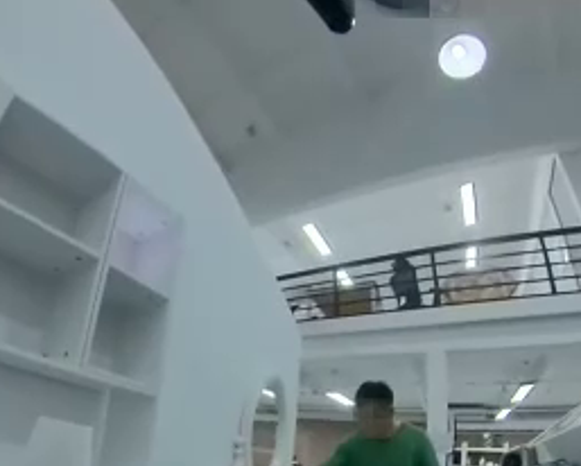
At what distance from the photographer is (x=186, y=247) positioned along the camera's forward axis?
47.49 inches

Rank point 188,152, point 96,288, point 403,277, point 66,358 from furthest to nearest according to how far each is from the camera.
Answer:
point 403,277 > point 188,152 > point 96,288 > point 66,358

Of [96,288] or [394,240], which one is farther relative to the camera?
[394,240]

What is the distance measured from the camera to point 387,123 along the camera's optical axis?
5701 millimetres

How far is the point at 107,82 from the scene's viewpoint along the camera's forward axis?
4.612 ft

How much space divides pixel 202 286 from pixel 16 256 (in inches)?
36.74

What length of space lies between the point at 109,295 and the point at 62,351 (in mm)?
318

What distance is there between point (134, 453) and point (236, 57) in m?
5.10

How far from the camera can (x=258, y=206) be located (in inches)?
241.63

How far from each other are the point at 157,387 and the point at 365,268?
487.6 centimetres

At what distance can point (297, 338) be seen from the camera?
8.623 ft

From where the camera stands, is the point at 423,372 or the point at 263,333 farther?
the point at 423,372

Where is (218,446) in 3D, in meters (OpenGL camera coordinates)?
(-0.287, -1.006, -1.404)

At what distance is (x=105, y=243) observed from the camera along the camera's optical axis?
2.788 ft

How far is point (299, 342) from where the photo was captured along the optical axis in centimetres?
264.0

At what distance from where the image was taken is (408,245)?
5.64 meters

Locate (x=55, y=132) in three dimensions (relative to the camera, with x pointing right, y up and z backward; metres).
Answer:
(-0.611, 0.327, -0.833)

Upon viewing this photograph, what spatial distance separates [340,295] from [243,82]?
3323 millimetres

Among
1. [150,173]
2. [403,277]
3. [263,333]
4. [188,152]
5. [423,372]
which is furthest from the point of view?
[403,277]

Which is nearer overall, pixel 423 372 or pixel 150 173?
pixel 150 173

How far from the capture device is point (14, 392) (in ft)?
2.10

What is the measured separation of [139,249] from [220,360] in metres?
0.72

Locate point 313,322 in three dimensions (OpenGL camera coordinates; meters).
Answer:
(0.346, -1.202, -4.818)
